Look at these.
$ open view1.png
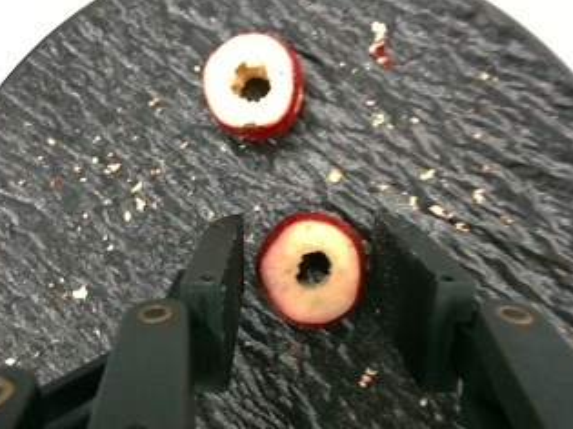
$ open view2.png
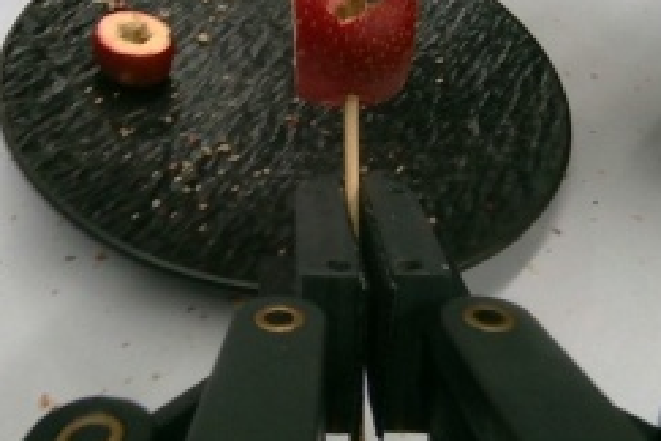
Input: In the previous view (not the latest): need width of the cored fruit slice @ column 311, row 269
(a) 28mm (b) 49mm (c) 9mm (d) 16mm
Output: a
